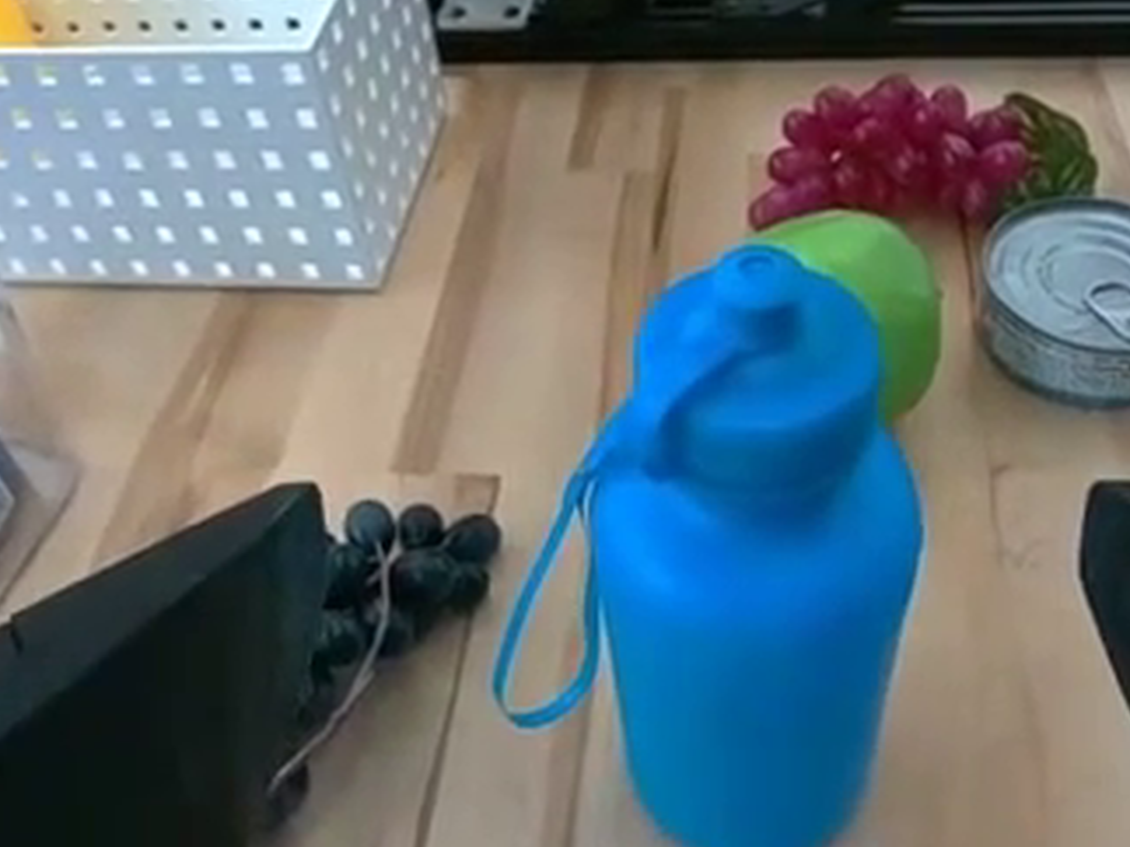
1. Measuring x from the photo's centre, increasing to the left, is the cap at 757,334's horizontal error positive or negative?
negative
2. Which of the blue bottle at 743,488 or the cap at 757,334 survives longer if the picture is cropped downward from its top?
the blue bottle
3. If the arm drove the camera straight at either of the green apple or the blue bottle at 743,488 at the same speed, which would leave less time to stop before impact?
the blue bottle
